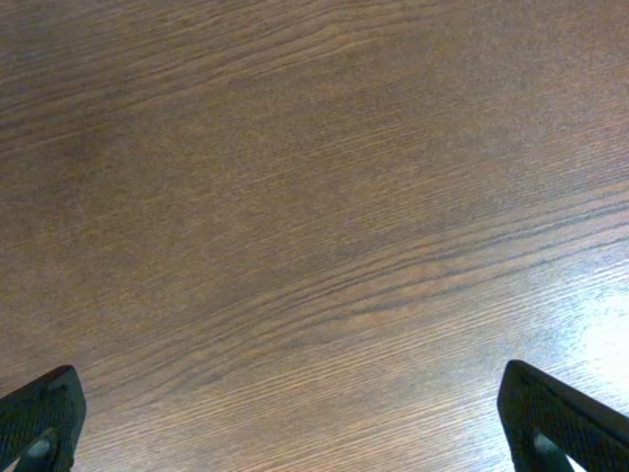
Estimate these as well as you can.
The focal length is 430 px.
<question>How far apart are pixel x=507, y=353 and pixel x=370, y=196 in real space, point to point? (in centimetres)</question>
<answer>13.2 centimeters.</answer>
<question>Pixel x=324, y=43 to pixel x=405, y=257, how far? (in centimetres)</question>
<answer>14.3 centimeters.</answer>
<question>Depth reading at pixel x=467, y=367? (in centimetres)</question>
<answer>27.1 centimeters.</answer>
<question>Is pixel x=324, y=43 nearer than 10 centimeters to the camera or not?</question>
<answer>Nope.</answer>
<question>Has pixel x=405, y=257 got more than 12 centimeters of space between it and the camera?</question>
<answer>Yep.</answer>
<question>Pixel x=429, y=178 and pixel x=266, y=282: distance? (in centimetres)</question>
<answer>12.0 centimeters.</answer>
<question>How far away from the viewer does pixel x=370, y=196 sit? (in centimetres)</question>
<answer>26.7 centimeters.</answer>
